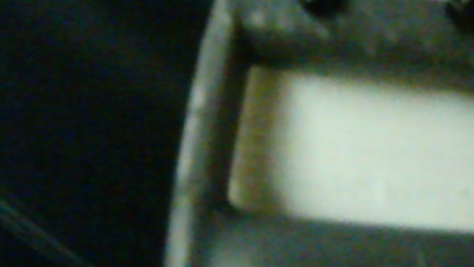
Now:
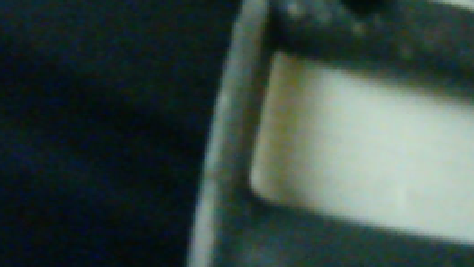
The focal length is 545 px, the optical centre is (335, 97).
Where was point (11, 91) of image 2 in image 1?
[134, 29]
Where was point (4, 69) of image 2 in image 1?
[129, 6]
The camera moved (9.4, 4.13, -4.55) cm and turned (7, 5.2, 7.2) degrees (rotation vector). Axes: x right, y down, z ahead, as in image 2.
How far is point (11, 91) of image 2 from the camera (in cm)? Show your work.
In image 1: (134, 29)
Lens distortion: too large to triangulate
Depth ≈ 70.6 cm
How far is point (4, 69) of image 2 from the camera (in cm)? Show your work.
In image 1: (129, 6)
Lens distortion: too large to triangulate
Depth ≈ 70.2 cm
